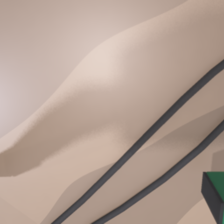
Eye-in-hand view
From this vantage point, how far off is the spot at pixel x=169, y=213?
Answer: Around 4.7 inches
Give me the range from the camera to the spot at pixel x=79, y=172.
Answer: Around 4.5 inches
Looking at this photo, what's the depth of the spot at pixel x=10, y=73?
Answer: Around 4.0 inches
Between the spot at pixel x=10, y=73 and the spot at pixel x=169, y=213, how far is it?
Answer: Around 3.6 inches
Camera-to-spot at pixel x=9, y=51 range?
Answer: Around 3.9 inches
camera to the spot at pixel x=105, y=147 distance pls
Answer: Around 4.3 inches
